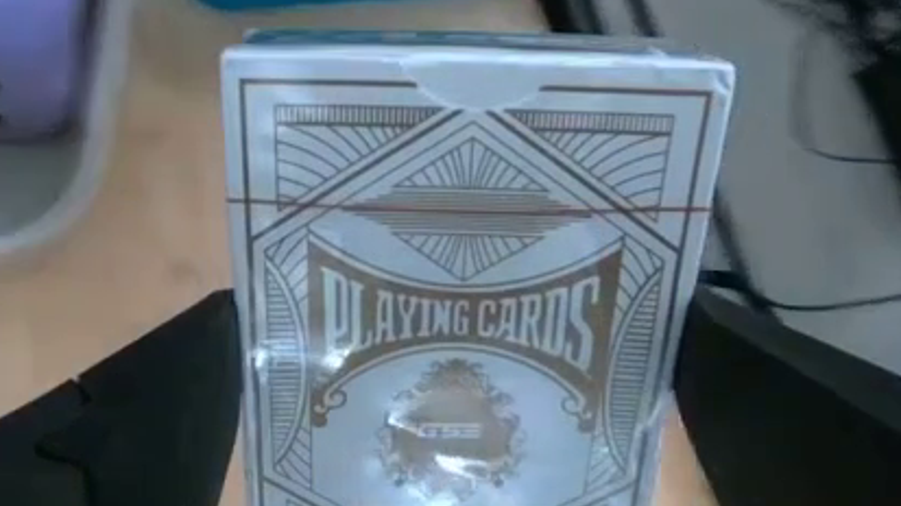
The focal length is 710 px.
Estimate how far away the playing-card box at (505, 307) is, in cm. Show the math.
Physical size ≈ 6.2 cm
Edges: (239, 306), (684, 309)
Size in the image = √((684 − 239)² + (309 − 306)²) = 445 px
Depth = focal length × physical size / size in the image = 710 × 6.2 / 445 = 9.9 cm
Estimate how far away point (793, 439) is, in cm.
7.5
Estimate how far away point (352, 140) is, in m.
0.092
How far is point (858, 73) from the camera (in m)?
2.032
